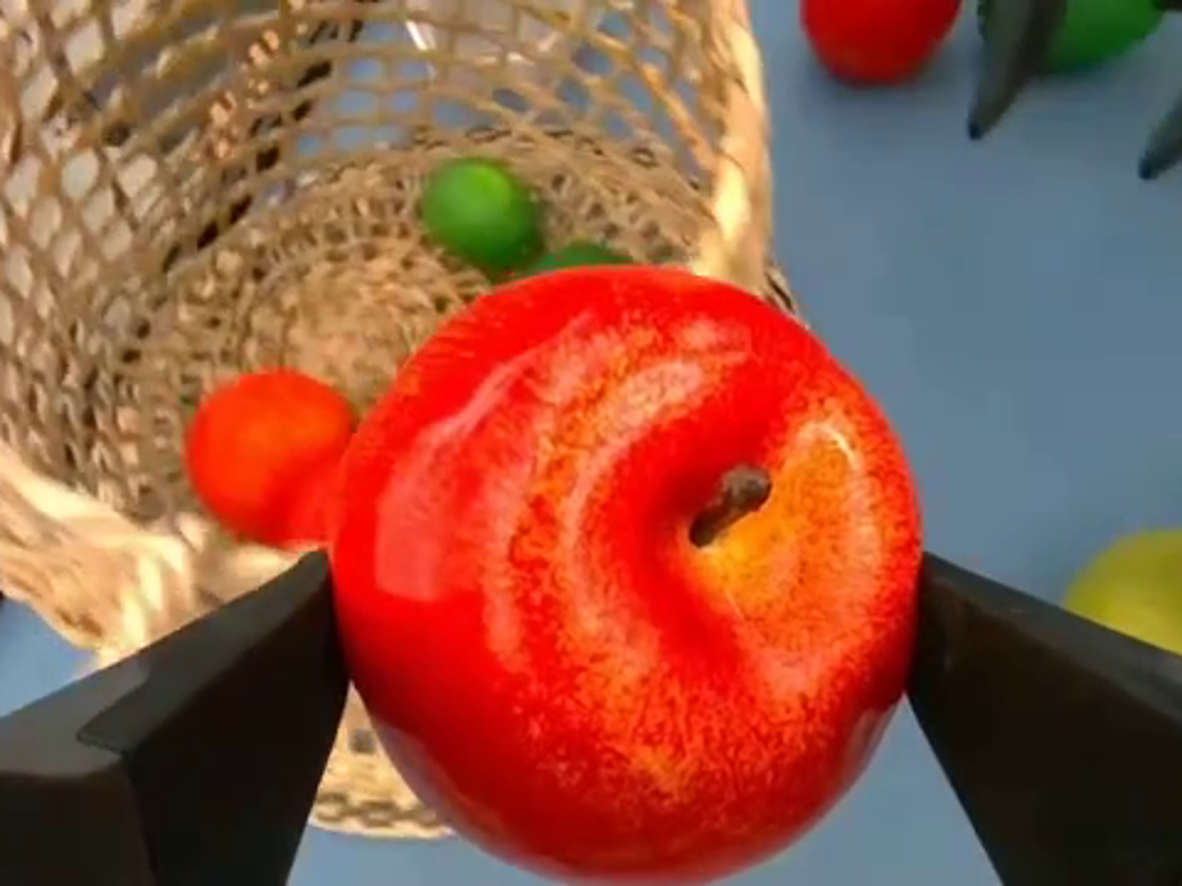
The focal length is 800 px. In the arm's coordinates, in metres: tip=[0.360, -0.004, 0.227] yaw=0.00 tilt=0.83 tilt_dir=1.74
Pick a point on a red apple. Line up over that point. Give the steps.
Red apple: pixel (629, 567)
Spot straight below the gripper: (634, 590)
Gap right in the image ≈ 0.002 m
Gap up in the image ≈ -0.006 m (as if seen from straight overhead; perspective puts the point's pixel above the landing spot)
Image right, in the arm's axes = (cos(yaw), sin(yaw)) = (cos(0.00), sin(0.00)) = (1.000, 0.000)
Image up, in the arm's axes = (-sin(yaw), cos(yaw)) = (0.000, 1.000)
Move = gap right × image right + gap up × image up = 0.002 × (1.000, 0.000) + (-0.006) × (0.000, 1.000) = (0.002, -0.006) m
New position = tip + move = (0.360, -0.004) + (0.002, -0.006) = (0.362, -0.010) m
Length of the move = √(0.002² + (-0.006)²) = 0.006 m
Lined up already (within 0.02 m)? 0.006 < 0.02, so yes
